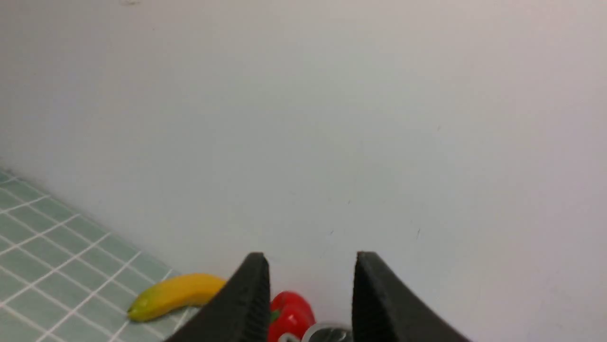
- What distance separates point (584, 318) from the camera in centimeters?
- about 56.1 cm
- What distance separates point (559, 95) from the camera in centimeters?
- about 45.5 cm
- What distance separates point (62, 153) from the camera in centimeters?
- about 52.1 cm
- What distance separates point (6, 317) from the camera in centimeters?
- about 32.7 cm
- What distance separates point (14, 37) from the camera in centimeters?
- about 49.3 cm
- What distance separates point (376, 211) from the camera in centimeters?
- about 50.1 cm
